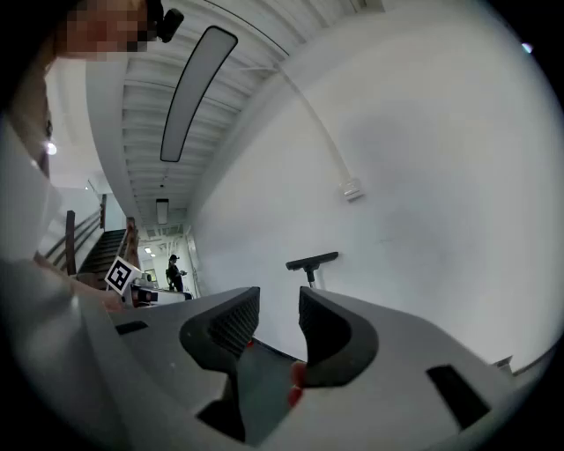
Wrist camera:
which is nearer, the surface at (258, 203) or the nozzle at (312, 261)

The nozzle at (312, 261).

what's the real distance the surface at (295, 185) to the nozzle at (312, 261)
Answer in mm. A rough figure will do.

462 mm.

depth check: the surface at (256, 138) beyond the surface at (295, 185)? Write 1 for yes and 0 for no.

1

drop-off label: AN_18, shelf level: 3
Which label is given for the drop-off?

AN_18

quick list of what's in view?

gripper jaws, black T-shaped head, white wall, ceiling lights, stairs, square marker, people

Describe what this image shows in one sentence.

A fisheye view past two dark gripper jaws shows a black T-shaped head near a white wall, with a person in dark clothes, a staircase and a black-and-white marker off to the left.

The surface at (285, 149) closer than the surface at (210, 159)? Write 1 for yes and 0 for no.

1

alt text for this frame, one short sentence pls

Wide-angle gripper view of a black T-shaped tool by a white wall.

